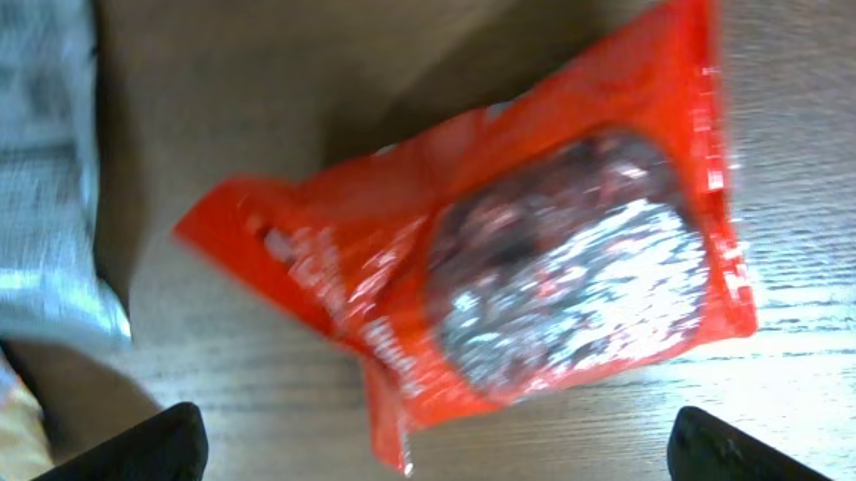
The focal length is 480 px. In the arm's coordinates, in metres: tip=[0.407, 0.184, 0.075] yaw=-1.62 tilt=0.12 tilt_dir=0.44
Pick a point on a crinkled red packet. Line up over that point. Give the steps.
Crinkled red packet: pixel (506, 255)
Going straight down, the gripper lands at: (444, 331)
Error right in the image ≈ 0.016 m
Error up in the image ≈ 0.022 m
Image right, in the arm's axes = (cos(yaw), sin(yaw)) = (cos(-1.62), sin(-1.62)) = (-0.049, -0.999)
Image up, in the arm's axes = (-sin(yaw), cos(yaw)) = (0.999, -0.049)
Move = error right · image right + error up · image up = 0.016 · (-0.049, -0.999) + 0.022 · (0.999, -0.049) = (0.021, -0.017) m
New position = tip + move = (0.407, 0.184) + (0.021, -0.017) = (0.428, 0.167) m
Length of the move = √(0.021² + (-0.017)²) = 0.027 m
Already lined up (within 0.02 m)? 0.027 ≥ 0.02, so no
